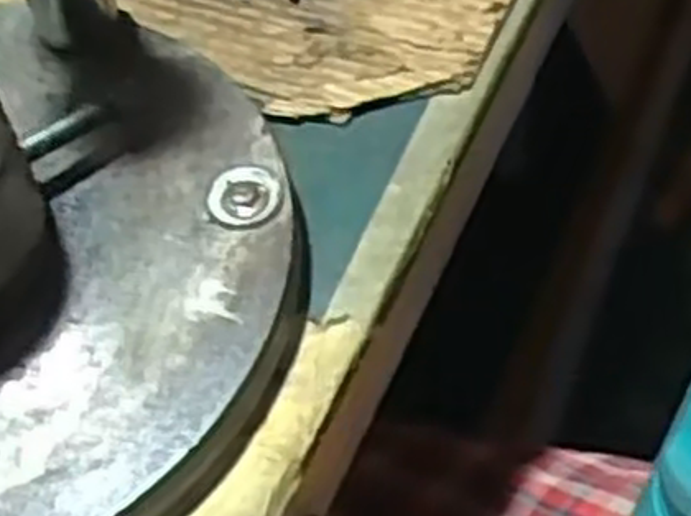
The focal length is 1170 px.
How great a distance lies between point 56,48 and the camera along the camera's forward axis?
36.9 centimetres

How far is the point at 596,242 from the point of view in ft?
3.78

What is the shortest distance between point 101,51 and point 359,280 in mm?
111

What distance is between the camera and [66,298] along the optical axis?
31.9 centimetres

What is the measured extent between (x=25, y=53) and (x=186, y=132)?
0.06 m

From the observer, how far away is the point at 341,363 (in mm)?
319

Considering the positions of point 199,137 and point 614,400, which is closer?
point 199,137

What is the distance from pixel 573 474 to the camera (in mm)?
464

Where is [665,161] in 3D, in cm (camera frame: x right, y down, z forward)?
(33.4, -10.0, 119.8)

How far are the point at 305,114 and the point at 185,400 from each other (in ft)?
0.37

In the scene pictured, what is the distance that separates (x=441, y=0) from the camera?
40.1cm

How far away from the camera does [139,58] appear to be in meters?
0.37

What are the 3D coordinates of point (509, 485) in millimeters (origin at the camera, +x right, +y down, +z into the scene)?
(64, 88, 460)

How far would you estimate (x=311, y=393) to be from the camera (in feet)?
1.03

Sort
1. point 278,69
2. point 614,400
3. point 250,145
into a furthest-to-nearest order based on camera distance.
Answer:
point 614,400, point 278,69, point 250,145

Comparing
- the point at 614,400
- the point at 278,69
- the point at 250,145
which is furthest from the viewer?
the point at 614,400

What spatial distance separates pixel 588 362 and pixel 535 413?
0.241ft

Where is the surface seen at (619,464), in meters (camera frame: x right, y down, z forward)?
(0.112, 0.085, 0.481)

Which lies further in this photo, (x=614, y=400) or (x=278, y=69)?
(x=614, y=400)

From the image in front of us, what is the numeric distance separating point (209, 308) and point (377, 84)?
0.10 meters

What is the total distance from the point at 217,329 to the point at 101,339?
2.9 centimetres

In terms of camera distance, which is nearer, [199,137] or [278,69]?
[199,137]

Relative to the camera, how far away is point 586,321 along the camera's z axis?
1.16 meters
